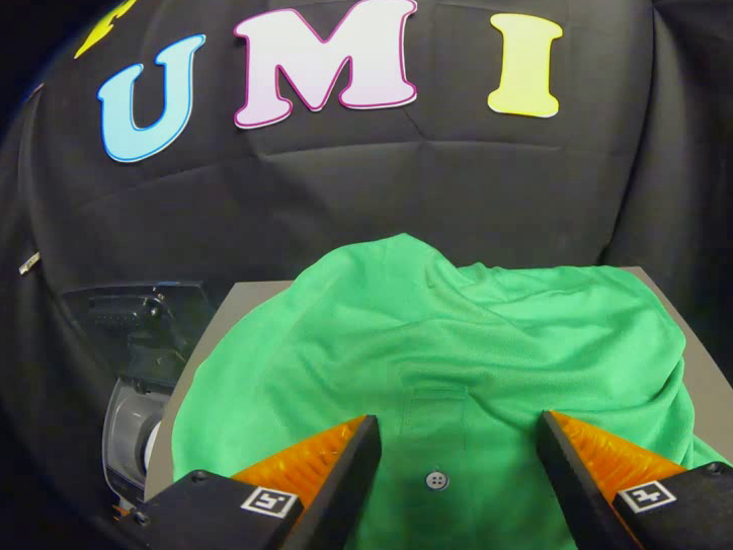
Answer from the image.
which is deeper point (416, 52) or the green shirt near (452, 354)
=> Point (416, 52).
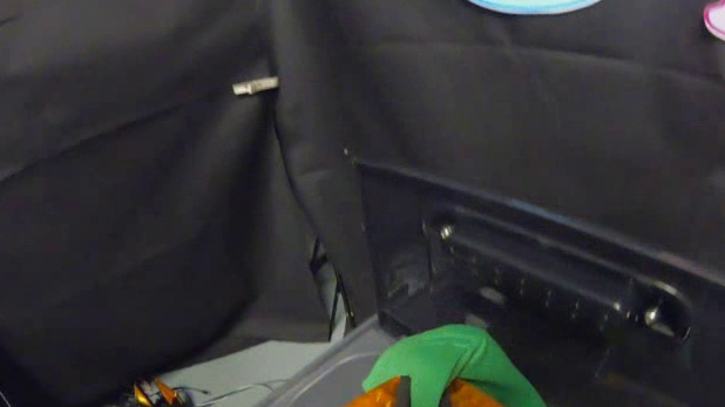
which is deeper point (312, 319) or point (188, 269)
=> Point (312, 319).
